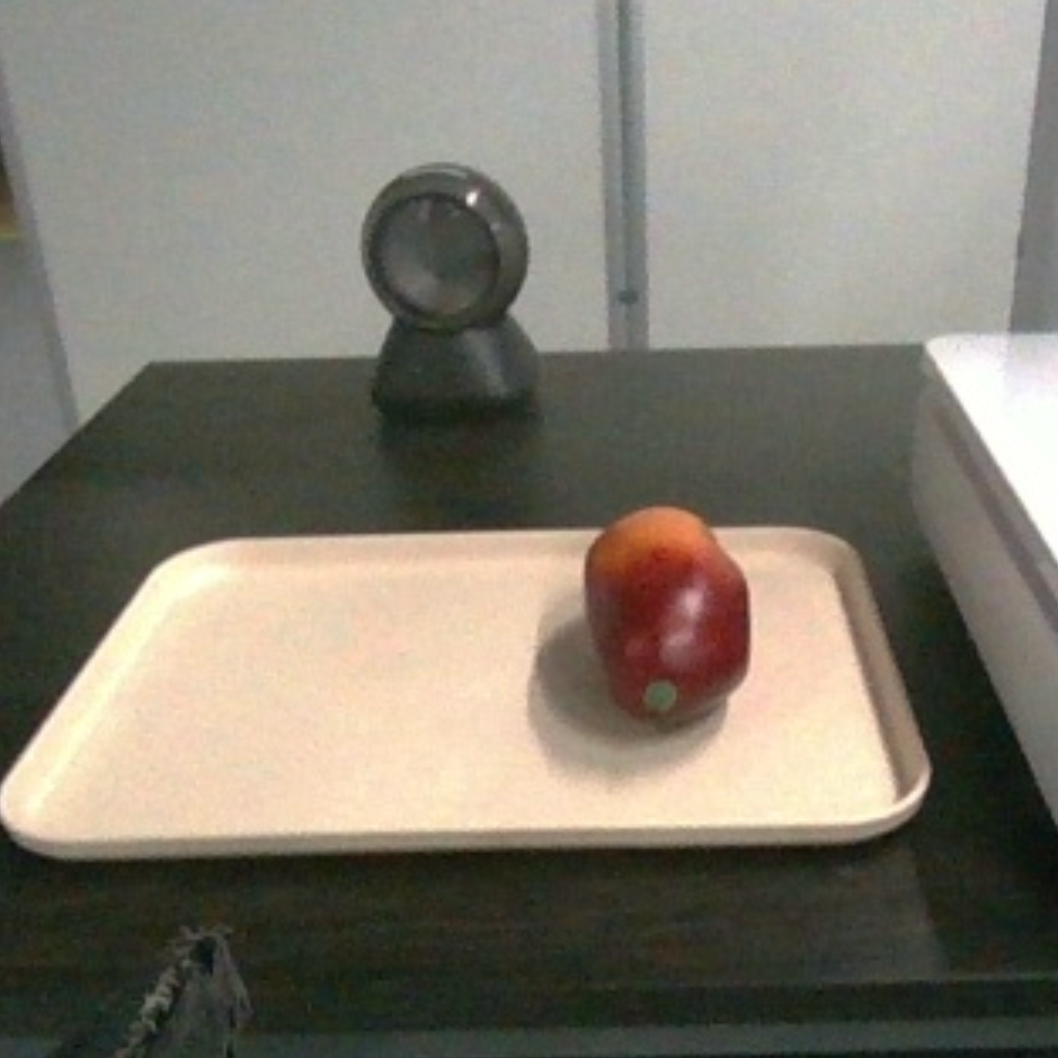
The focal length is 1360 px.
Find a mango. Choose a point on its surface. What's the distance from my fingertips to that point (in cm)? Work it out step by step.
Where the fingertips would meet: pixel (789, 991), depth ≈ 10.0 cm
Mango: pixel (667, 616), depth ≈ 46.1 cm
Forward = object depth - fingertip depth = 46.1 - 10.0 = 36.1 cm
Right of the fingertips ≈ -1.0 cm
Down from the fingertips ≈ -4.6 cm
Total distance = √(forward² + right² + down²) = √(36.1² + (-1.0)² + (-4.6)²) = 36.4 cm
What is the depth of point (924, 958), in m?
0.38
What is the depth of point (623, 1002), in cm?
37.7
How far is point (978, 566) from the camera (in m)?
0.49
